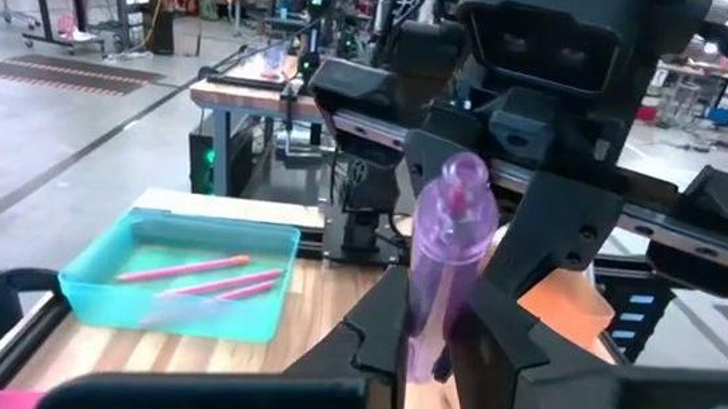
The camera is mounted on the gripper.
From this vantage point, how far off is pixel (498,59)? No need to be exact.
Looks like 0.16 m.
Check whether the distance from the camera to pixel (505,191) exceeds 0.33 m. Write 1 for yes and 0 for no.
0
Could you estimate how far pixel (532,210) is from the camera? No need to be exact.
Roughly 0.15 m from the viewpoint.
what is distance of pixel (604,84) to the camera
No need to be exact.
Depth: 0.14 m.
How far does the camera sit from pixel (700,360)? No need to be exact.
1.87 m or so.
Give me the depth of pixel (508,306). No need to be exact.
I'd estimate 0.08 m.
